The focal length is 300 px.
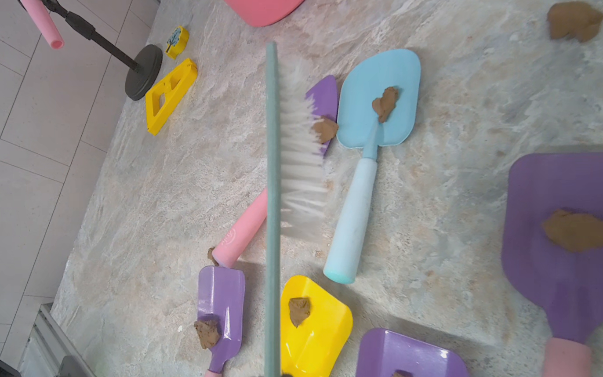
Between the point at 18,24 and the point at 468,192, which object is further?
the point at 18,24

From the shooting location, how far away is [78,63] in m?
0.614

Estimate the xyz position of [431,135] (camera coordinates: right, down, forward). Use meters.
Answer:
(0.107, -0.039, 0.268)

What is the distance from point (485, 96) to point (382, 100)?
0.254 ft

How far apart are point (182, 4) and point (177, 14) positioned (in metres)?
0.024

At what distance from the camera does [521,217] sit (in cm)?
20.1

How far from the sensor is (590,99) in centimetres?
22.4

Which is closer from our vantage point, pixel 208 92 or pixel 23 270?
pixel 208 92

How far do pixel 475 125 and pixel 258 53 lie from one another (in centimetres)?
30.1

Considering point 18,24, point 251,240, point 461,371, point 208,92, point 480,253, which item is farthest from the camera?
point 18,24

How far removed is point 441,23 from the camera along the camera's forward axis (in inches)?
11.83

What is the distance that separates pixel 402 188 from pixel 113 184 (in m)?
0.561

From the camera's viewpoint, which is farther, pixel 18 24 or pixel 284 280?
pixel 18 24

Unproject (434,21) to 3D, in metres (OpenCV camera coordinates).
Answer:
(0.120, -0.141, 0.306)

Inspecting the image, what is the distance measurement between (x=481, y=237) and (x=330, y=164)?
14.1 cm

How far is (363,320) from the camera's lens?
0.240 m

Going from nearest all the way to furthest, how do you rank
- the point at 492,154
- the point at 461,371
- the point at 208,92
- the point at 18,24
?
the point at 461,371 < the point at 492,154 < the point at 208,92 < the point at 18,24

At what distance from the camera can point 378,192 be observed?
27.3 cm

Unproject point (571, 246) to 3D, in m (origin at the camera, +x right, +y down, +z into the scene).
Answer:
(0.154, 0.033, 0.187)

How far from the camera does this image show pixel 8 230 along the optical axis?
525 mm

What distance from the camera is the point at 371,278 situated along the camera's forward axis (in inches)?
9.81

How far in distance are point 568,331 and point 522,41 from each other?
7.74 inches

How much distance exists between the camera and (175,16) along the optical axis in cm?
64.9
